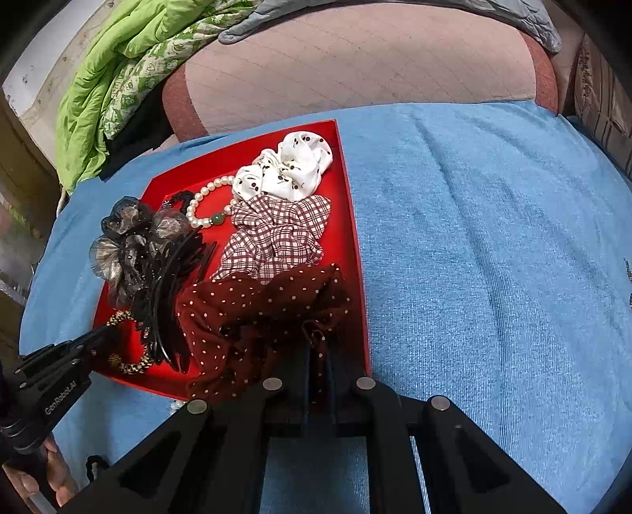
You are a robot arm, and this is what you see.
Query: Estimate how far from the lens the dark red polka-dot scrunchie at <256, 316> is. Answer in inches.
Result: 4.5
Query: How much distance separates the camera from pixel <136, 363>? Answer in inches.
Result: 5.9
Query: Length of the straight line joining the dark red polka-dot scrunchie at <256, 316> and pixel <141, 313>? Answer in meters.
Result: 0.102
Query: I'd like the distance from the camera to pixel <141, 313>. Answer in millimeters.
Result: 143
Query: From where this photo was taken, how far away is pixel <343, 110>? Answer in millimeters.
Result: 296
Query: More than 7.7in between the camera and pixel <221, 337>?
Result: No.
